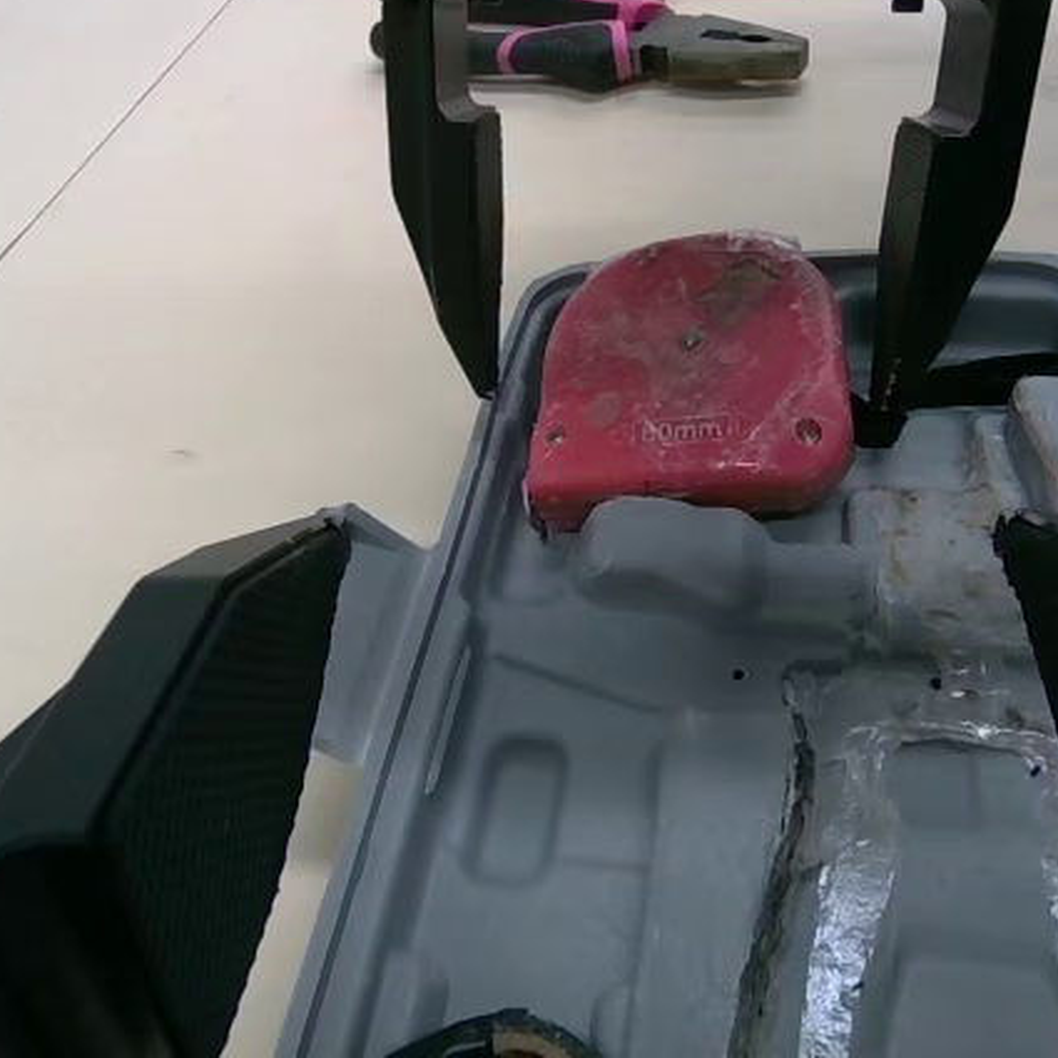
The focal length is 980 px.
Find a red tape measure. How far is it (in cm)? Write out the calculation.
Position in the image: (685, 372)
Edge pixels: (540, 390), (848, 366)
Apparent span = √((848 - 540)² + (390 - 366)²) = 309 px
Real span ≈ 5.8 cm
Depth = focal length × real span / apparent span = 980 × 5.8 / 309 = 18.4 cm
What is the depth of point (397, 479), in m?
0.210
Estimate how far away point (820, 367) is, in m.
0.175
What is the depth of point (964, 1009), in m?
0.120
